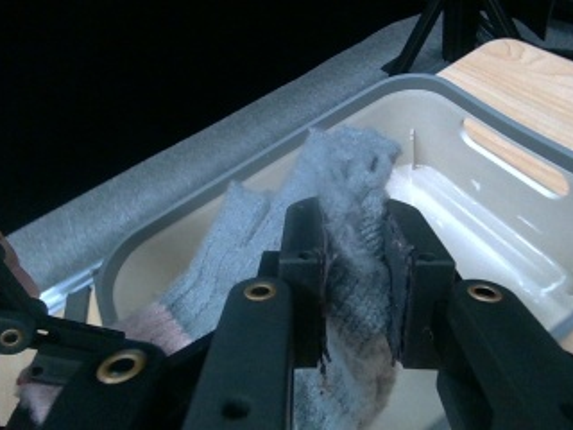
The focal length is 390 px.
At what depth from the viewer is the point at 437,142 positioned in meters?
0.299

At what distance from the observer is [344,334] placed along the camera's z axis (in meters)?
0.089

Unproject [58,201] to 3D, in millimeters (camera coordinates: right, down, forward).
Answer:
(-679, -40, 1201)

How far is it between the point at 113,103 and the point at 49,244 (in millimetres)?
455

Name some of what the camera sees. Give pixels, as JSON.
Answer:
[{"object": "bin", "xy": [561, 180]}]

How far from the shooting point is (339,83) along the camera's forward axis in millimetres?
1301

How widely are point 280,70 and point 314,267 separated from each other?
1.334 m

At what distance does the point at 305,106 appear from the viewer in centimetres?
127.1

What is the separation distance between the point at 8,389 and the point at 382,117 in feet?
1.182

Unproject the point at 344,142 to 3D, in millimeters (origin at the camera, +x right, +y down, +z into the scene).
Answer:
(18, -22, 118)

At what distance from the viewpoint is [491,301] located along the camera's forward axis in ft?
0.215

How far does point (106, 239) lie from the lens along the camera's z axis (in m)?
1.130

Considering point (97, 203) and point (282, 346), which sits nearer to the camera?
point (282, 346)

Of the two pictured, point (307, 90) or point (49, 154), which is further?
point (307, 90)

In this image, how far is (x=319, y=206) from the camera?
10.3cm

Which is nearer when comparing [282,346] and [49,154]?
[282,346]

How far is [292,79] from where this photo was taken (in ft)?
4.452

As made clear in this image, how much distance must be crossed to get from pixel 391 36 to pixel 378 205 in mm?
1484
